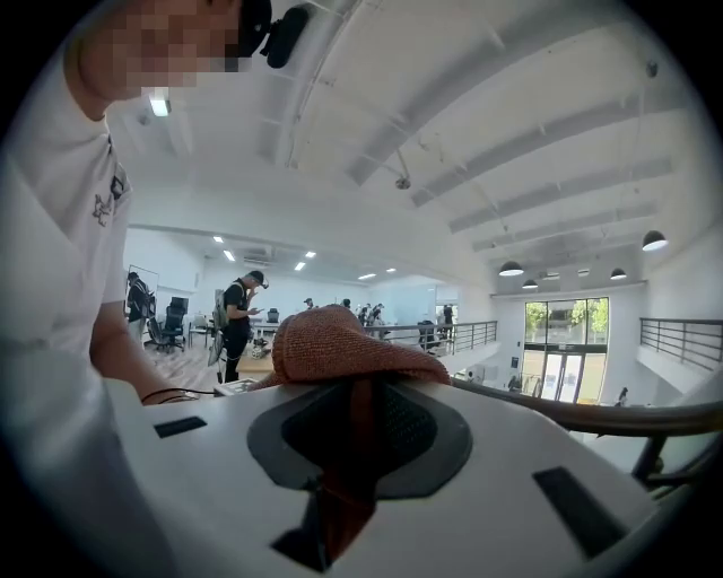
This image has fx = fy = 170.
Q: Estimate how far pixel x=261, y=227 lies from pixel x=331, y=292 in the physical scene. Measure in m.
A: approx. 4.903 m
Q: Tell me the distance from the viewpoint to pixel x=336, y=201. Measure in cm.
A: approx. 274.7 cm
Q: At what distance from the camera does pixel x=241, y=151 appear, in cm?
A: approx. 186.4 cm
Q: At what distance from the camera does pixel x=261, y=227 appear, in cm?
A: approx. 213.5 cm
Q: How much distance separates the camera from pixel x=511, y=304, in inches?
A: approx. 226.2 in
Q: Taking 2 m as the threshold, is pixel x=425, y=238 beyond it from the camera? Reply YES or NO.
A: YES
